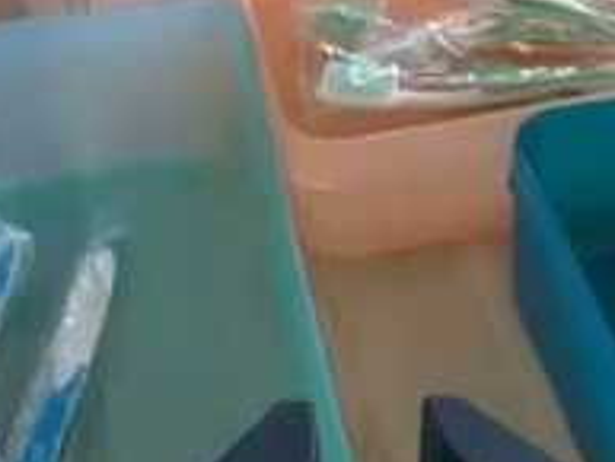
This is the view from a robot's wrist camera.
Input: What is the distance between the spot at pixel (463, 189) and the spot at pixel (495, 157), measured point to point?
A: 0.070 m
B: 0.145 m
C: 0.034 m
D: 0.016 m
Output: D: 0.016 m
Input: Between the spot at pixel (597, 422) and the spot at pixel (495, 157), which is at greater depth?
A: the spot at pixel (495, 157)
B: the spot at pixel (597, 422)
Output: A: the spot at pixel (495, 157)
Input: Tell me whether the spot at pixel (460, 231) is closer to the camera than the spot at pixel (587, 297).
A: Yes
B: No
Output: B: No
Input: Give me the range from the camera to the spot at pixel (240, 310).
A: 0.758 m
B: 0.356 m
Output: B: 0.356 m
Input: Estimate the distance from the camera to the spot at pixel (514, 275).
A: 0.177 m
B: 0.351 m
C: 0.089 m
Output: B: 0.351 m
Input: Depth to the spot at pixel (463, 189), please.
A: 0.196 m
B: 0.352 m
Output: B: 0.352 m
